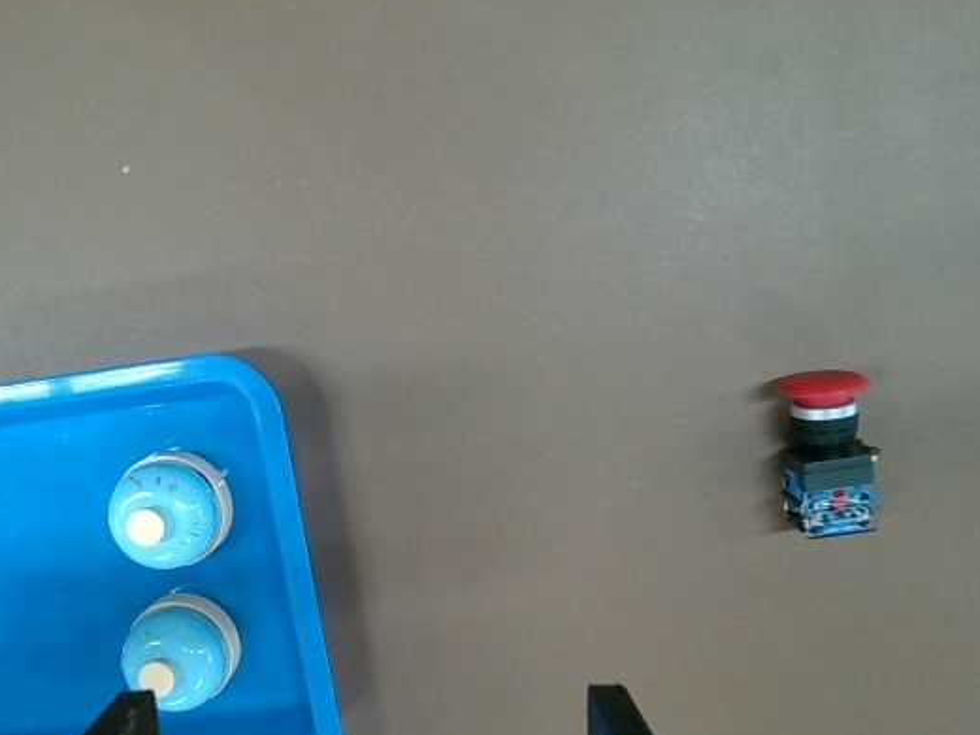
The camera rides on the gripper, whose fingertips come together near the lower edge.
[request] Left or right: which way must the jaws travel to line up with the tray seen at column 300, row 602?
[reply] left
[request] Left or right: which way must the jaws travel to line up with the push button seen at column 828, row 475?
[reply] right
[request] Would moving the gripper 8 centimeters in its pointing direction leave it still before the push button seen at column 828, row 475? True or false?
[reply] True.
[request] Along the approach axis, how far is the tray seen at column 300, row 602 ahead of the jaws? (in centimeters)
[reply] 21.9
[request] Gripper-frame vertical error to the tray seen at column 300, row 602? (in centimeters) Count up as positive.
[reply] -5.5
